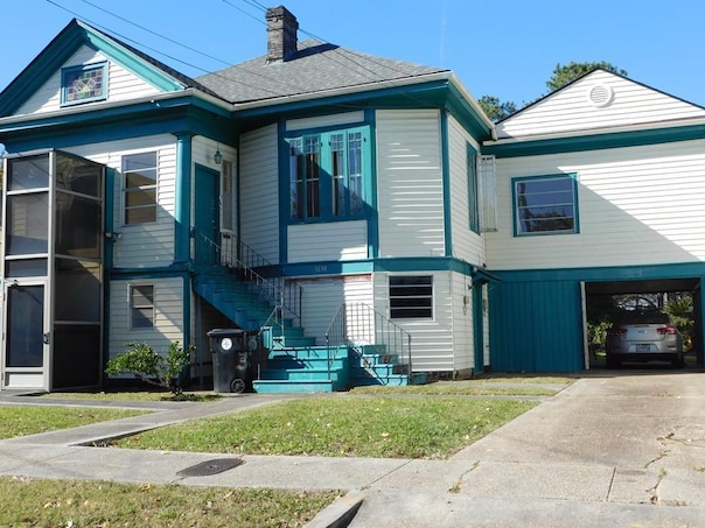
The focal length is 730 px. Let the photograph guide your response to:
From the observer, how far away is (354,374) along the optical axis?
1458 cm

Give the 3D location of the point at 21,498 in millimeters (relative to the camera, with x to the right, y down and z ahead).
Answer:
(-2628, 1863, 5815)

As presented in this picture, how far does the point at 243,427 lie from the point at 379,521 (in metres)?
3.96

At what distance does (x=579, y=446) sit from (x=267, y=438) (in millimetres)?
3255

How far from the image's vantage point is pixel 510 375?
16946 millimetres

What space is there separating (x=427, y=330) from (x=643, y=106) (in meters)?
8.30

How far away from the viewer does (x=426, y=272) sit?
617 inches

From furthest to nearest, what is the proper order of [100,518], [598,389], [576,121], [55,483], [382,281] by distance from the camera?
[576,121] → [382,281] → [598,389] → [55,483] → [100,518]

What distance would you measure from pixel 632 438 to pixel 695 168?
40.4 ft

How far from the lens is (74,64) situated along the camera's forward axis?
17.4m

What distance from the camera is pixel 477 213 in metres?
18.2

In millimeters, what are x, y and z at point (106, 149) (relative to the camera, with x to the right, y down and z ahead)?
(-5717, -2662, 17023)

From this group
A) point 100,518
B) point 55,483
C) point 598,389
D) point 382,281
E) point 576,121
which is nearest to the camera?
point 100,518

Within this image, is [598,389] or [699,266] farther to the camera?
[699,266]

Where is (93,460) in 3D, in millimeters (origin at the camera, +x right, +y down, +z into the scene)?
(-2520, 1922, 7140)

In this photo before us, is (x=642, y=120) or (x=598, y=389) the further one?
(x=642, y=120)

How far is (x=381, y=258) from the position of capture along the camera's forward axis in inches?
613

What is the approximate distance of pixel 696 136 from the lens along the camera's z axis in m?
17.9

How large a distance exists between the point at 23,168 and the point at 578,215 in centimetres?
1304

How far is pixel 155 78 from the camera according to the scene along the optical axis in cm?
1634

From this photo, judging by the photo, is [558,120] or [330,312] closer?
[330,312]

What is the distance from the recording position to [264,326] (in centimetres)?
1455

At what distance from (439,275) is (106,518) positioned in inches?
439
